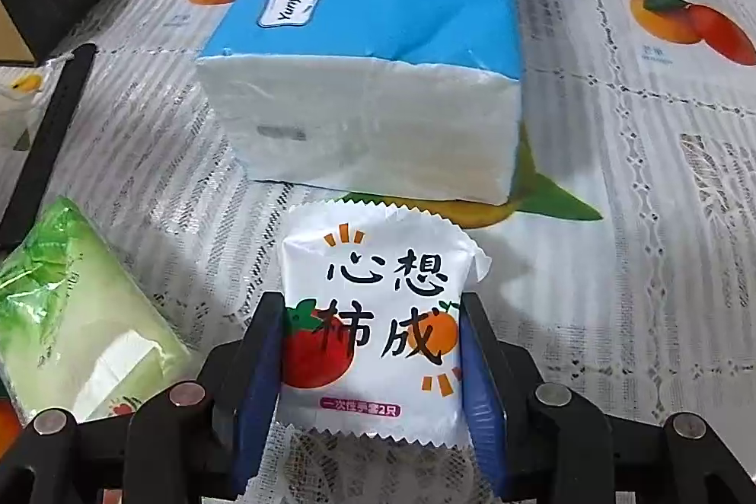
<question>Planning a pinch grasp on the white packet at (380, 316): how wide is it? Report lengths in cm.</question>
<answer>4.2 cm</answer>
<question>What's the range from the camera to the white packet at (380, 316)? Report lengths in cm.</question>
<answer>11.1 cm</answer>
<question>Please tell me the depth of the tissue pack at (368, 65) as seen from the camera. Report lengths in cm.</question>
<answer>11.0 cm</answer>
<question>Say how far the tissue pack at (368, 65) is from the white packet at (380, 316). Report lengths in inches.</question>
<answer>2.4 in</answer>
